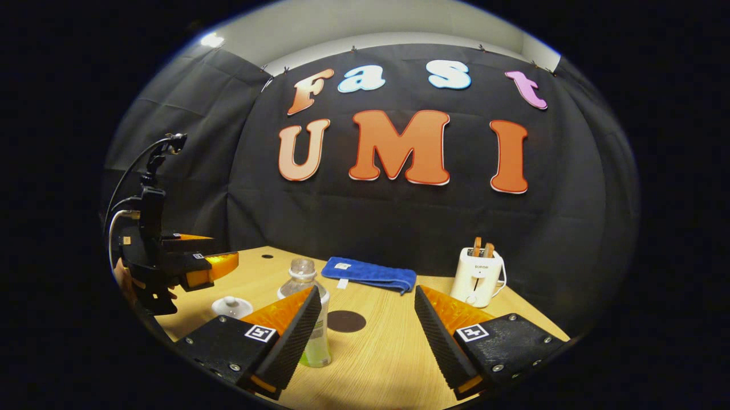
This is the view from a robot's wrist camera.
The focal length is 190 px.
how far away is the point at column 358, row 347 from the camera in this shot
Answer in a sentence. The depth is 23.0 centimeters.
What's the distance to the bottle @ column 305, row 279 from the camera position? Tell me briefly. Estimated at 16.3 centimeters.
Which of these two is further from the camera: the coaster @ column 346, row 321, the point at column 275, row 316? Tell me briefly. Farther: the coaster @ column 346, row 321
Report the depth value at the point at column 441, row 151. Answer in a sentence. The point at column 441, row 151 sits about 50.0 centimeters away.
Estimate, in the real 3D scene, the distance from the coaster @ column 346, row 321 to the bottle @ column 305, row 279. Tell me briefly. Roughly 24.0 centimeters.
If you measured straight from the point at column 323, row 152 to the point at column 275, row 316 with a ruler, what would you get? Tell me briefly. Close to 64.5 centimeters.
